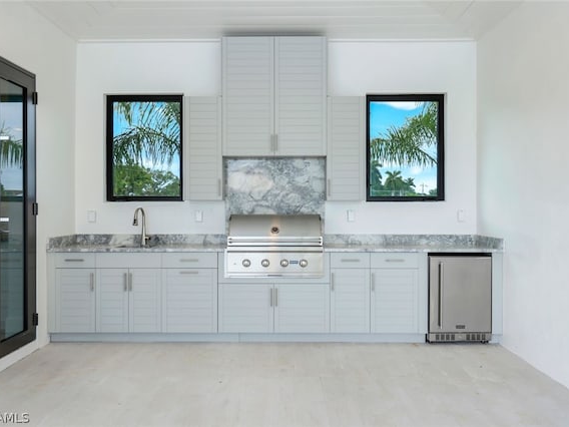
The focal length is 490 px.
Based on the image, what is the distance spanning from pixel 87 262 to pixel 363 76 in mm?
3035

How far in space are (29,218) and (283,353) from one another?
2271 mm

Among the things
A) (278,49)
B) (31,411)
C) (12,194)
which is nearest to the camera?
(31,411)

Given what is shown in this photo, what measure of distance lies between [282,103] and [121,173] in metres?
1.69

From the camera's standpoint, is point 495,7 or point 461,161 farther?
point 461,161

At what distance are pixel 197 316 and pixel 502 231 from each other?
106 inches

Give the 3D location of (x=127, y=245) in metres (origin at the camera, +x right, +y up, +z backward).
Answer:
(-1.49, -0.30, -4.67)

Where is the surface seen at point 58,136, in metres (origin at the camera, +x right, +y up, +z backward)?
(-2.00, 0.68, -4.35)

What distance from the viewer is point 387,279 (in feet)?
13.9

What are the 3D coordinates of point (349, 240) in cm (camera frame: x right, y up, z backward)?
(62, -25, -473)

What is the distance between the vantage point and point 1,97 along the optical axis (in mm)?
3474

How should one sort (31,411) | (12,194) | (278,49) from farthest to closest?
(278,49) > (12,194) > (31,411)

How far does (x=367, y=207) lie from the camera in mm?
4748

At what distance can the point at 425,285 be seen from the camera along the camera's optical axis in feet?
13.9

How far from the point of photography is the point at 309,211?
187 inches

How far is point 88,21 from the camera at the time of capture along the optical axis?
426 cm

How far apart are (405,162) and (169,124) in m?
2.29

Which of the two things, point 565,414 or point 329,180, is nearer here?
point 565,414

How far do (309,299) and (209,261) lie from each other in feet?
2.99

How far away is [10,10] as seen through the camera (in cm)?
357

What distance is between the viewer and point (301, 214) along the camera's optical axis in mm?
4709

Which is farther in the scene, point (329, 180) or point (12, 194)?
point (329, 180)

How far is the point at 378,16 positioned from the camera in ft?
13.8
